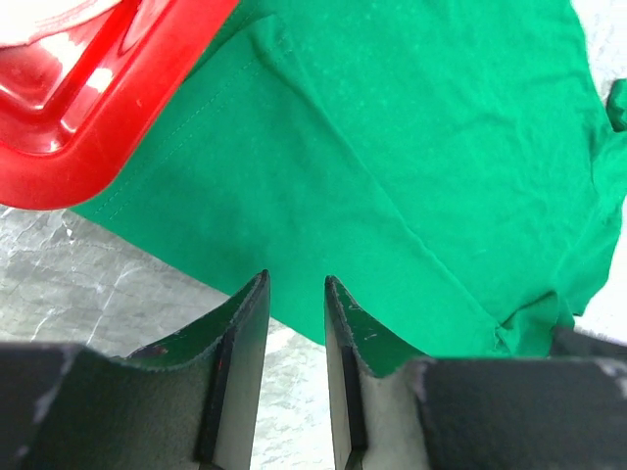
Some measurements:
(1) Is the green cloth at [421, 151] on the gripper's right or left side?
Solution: Right
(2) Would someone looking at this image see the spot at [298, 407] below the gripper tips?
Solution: Yes
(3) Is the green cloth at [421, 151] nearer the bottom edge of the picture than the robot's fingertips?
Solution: No
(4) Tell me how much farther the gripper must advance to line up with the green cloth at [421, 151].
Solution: 5.7 inches
